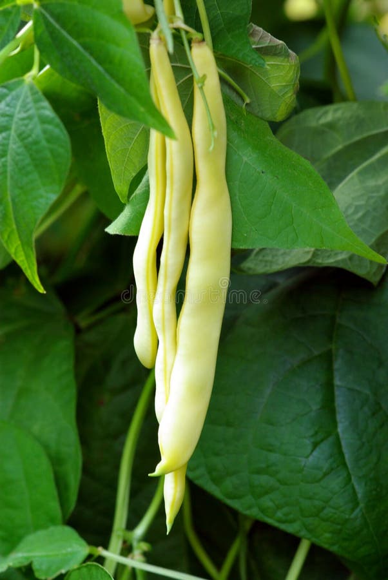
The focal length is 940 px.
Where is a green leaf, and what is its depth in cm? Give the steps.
Pixel: (345, 176)
Opposite edges: (326, 265), (354, 104)
Apparent size = √((354 − 326)² + (265 − 104)²) = 163 px
Real size ≈ 6.4 cm
Depth = focal length × real size ÷ apparent size = 940 × 6.4 ÷ 163 = 36.9 cm
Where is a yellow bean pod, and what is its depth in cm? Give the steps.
Pixel: (200, 277)
Opposite edges: (184, 464), (206, 45)
Apparent size = √((206 − 184)² + (464 − 45)²) = 420 px
Real size ≈ 12.4 cm
Depth = focal length × real size ÷ apparent size = 940 × 12.4 ÷ 420 = 27.8 cm
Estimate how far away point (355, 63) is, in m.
0.495
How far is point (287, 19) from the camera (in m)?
0.527
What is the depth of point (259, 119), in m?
0.301
